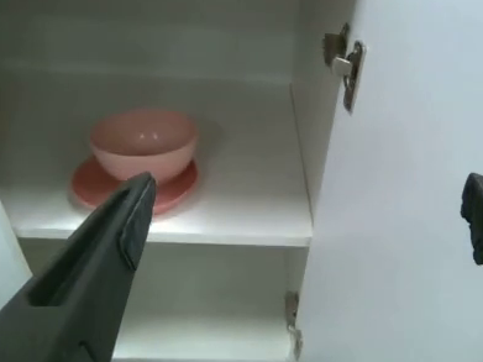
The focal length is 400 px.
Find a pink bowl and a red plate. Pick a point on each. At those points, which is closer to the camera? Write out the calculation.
Pink bowl: pixel (143, 140), depth: about 57.3 cm
Red plate: pixel (94, 184), depth: about 51.6 cm
Compare the depths: 51.6 < 57.3
Closer: red plate
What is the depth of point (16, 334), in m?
0.067
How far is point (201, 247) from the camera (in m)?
0.797
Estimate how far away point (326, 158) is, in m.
0.442
